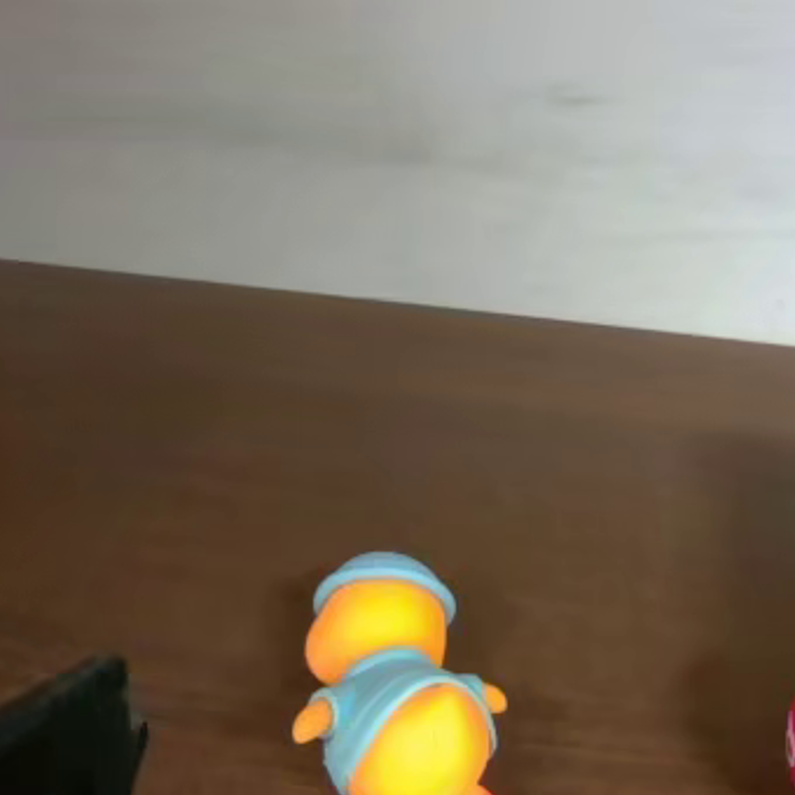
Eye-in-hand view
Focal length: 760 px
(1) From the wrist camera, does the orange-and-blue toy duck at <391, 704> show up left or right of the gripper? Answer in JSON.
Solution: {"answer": "left"}
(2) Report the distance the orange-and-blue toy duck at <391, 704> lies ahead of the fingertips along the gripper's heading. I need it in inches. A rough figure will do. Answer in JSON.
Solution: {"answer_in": 4}
